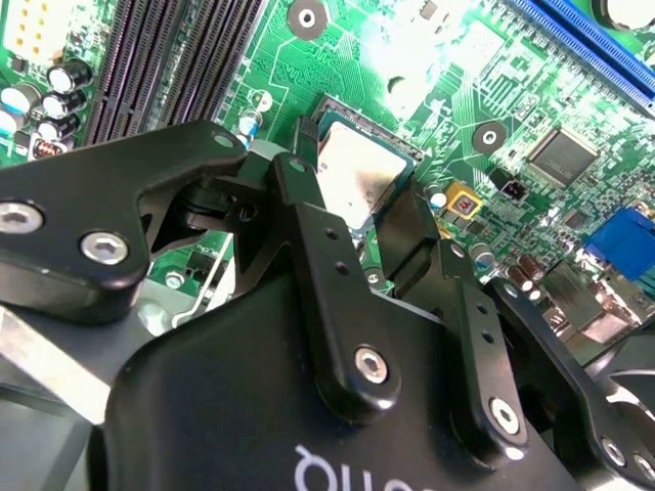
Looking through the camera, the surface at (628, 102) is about 13.8 cm away.
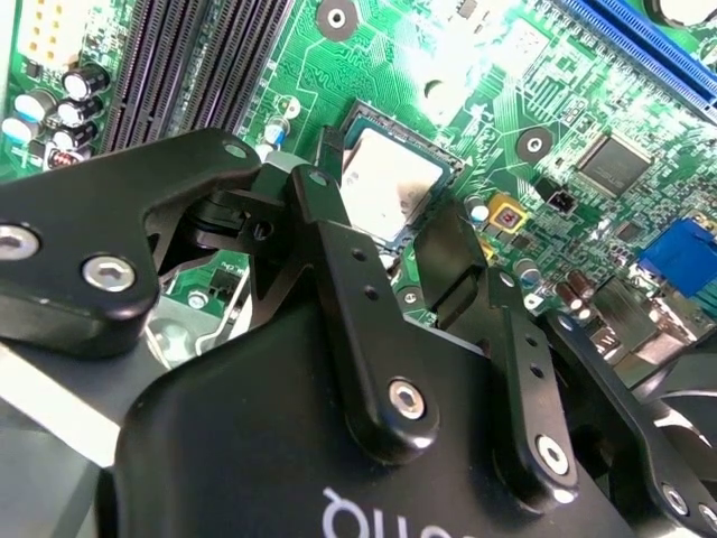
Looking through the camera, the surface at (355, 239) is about 9.6 cm away.
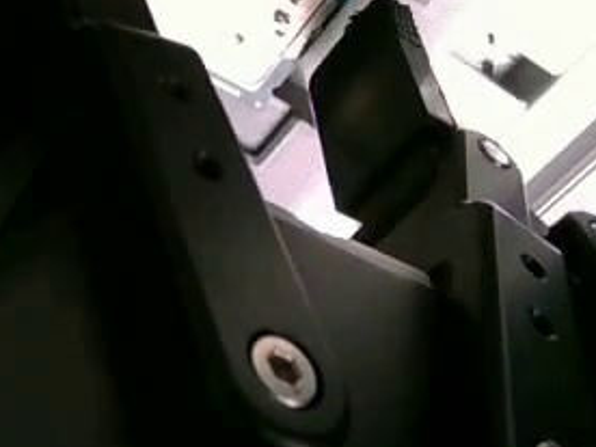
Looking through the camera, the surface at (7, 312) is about 6.9 cm away.
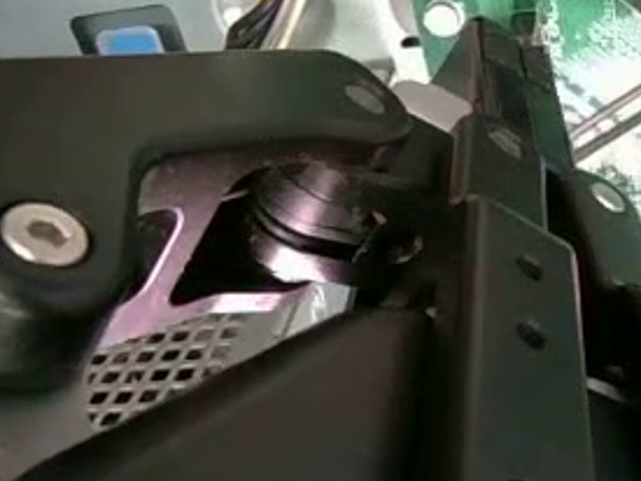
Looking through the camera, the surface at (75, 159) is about 8.6 cm away.
